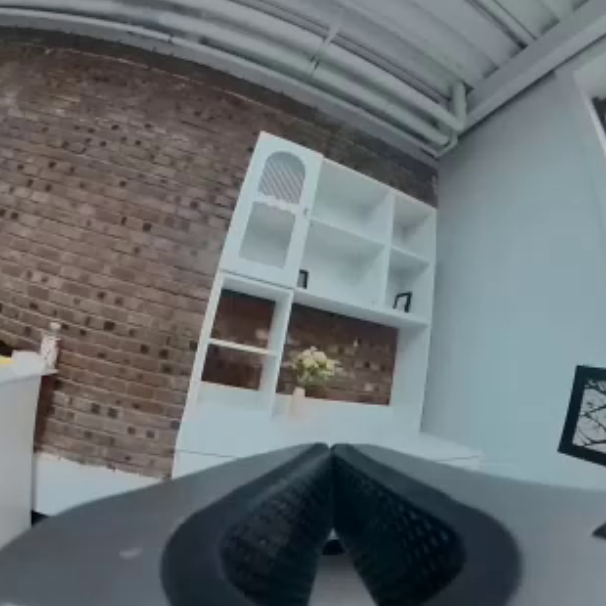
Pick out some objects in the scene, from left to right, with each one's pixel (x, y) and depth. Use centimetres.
- white desk: [214, 434]; 68.6 cm
- white shelf cabinet: [307, 229]; 130.0 cm
- potted plant: [313, 368]; 120.6 cm

